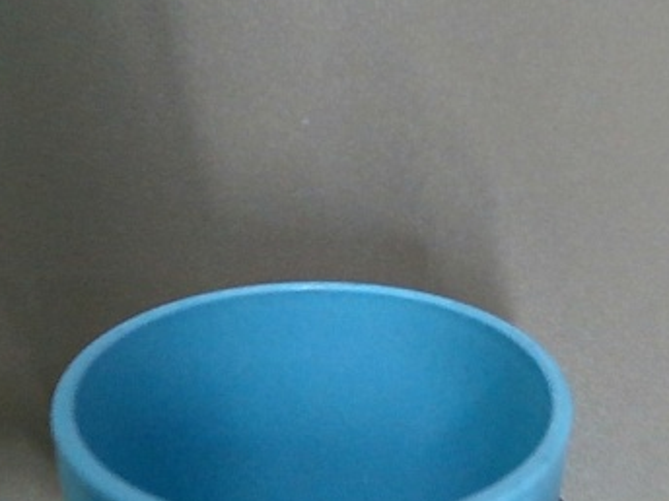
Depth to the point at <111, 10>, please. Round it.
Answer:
16cm.
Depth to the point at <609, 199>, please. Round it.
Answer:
18cm.
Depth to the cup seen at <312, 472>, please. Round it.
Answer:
16cm.
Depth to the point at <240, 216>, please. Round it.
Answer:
17cm.
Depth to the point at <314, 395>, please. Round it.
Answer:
15cm.
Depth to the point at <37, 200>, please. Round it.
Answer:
17cm.
